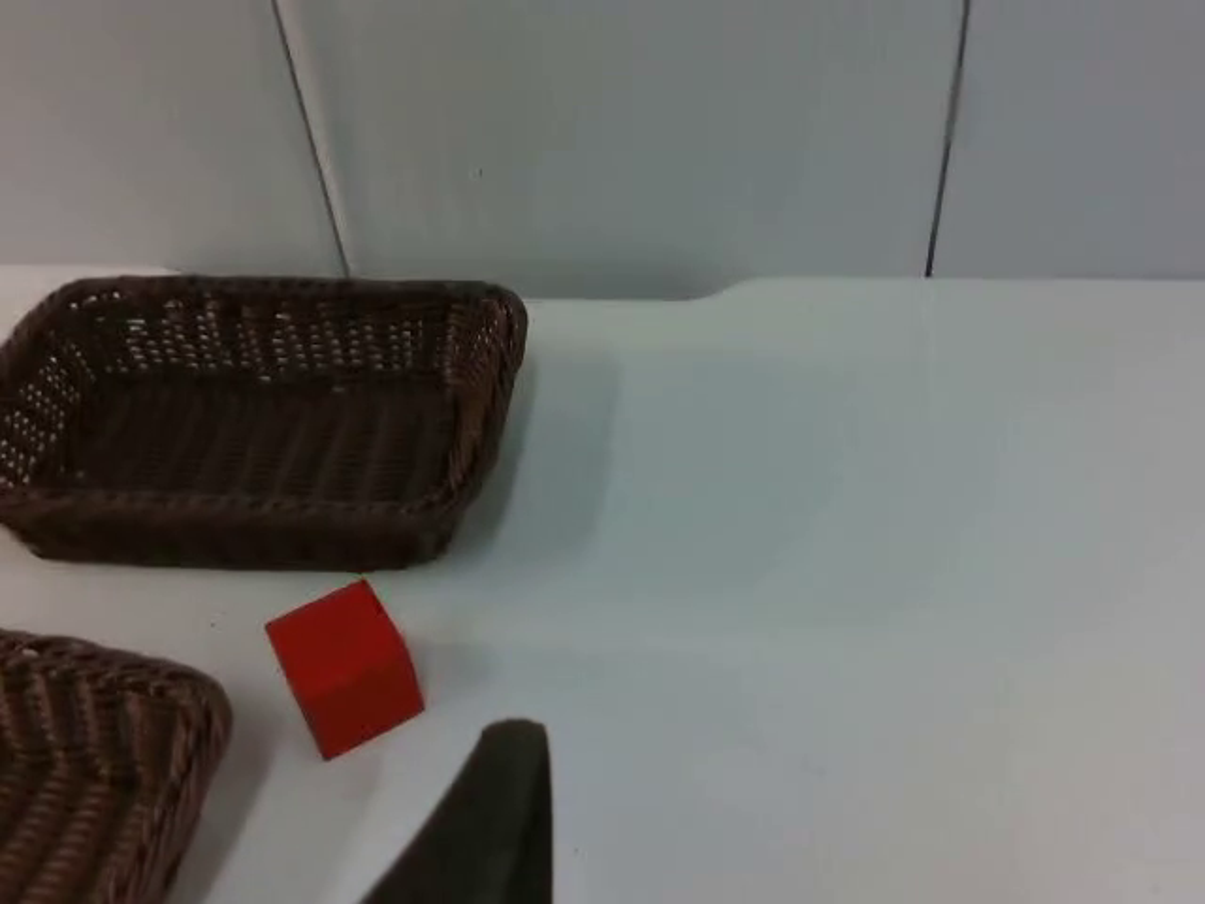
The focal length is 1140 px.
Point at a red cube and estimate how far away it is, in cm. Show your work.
Location: (343, 667)
Opposite edges: (316, 599), (379, 734)
Size in pixels = √((379 - 316)² + (734 - 599)²) = 149 px
Real size ≈ 6.7 cm
Depth = focal length · real size / size in pixels = 1140 · 6.7 / 149 = 51.3 cm
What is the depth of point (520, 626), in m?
0.56
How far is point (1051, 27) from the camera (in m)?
0.62
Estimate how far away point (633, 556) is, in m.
0.59
